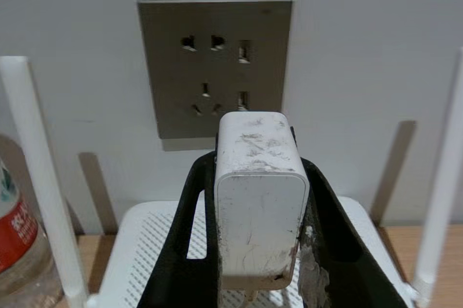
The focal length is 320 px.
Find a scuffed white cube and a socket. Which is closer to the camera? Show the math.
Scuffed white cube: at (261, 204), depth ≈ 9.9 cm
Socket: at (168, 73), depth ≈ 20.2 cm
Compare the depths: 9.9 < 20.2
Answer: scuffed white cube
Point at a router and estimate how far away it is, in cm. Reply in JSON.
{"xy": [144, 242], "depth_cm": 25.4}
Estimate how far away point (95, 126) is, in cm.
23.1
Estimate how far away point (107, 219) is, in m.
0.286
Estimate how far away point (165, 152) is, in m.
0.247
